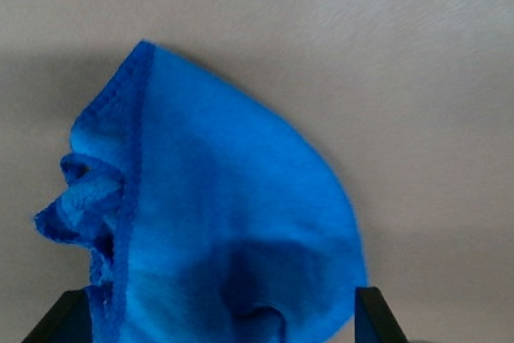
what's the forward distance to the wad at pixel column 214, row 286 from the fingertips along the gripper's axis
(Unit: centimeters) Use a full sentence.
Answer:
In the gripper's forward direction, the gap from the tips to the wad at pixel column 214, row 286 measures 1.9 cm.
